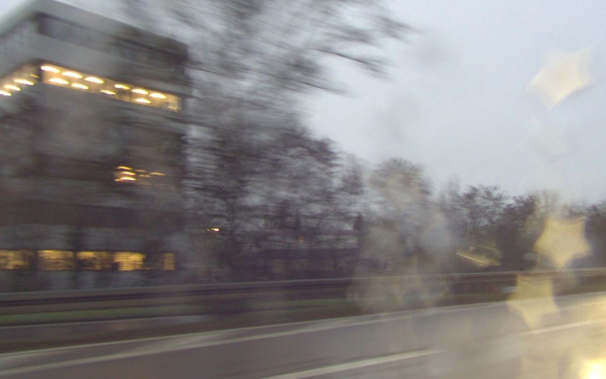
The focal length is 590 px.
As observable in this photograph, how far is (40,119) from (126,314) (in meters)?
13.6

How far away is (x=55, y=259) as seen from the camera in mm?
30636

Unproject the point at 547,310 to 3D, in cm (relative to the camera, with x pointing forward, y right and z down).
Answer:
(1342, 557, 266)

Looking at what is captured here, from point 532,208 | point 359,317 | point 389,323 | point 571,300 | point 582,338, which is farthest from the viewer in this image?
point 532,208

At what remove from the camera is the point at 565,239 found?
64909 mm

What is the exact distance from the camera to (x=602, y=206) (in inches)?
1326

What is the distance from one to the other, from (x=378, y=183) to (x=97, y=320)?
83.9ft

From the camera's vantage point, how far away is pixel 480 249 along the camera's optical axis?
58315 mm

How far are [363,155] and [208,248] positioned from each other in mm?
31507

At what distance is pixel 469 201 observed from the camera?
5473 cm

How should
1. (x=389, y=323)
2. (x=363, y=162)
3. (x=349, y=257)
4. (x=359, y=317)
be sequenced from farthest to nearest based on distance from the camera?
(x=363, y=162), (x=349, y=257), (x=359, y=317), (x=389, y=323)

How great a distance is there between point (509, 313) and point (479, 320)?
1.67 m

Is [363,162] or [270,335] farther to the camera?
[363,162]

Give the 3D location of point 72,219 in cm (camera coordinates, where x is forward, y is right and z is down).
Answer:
(3017, -1176, 150)

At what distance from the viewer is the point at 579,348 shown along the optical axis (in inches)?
335

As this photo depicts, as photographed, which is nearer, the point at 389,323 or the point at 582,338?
the point at 582,338

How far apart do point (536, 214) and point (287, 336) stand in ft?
196

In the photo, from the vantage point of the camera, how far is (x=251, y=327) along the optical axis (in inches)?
407

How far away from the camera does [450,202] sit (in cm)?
5632

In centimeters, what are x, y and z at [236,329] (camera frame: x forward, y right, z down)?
(1004, -115, 232)

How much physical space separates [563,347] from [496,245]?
49.7 m

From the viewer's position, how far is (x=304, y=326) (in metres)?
10.6

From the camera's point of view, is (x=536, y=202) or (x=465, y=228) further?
(x=536, y=202)
